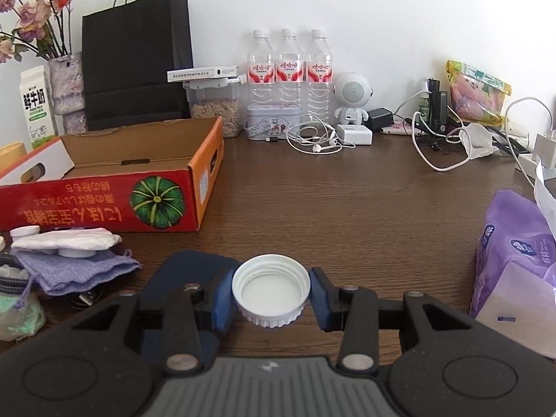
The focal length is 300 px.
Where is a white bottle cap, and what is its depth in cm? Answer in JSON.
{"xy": [271, 286], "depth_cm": 12.2}
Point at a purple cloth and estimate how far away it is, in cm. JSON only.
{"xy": [59, 275], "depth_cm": 18.0}
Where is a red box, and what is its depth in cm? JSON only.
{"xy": [144, 177], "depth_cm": 26.7}
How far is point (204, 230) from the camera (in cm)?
30.8
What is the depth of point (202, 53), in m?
0.626
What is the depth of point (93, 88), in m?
0.569
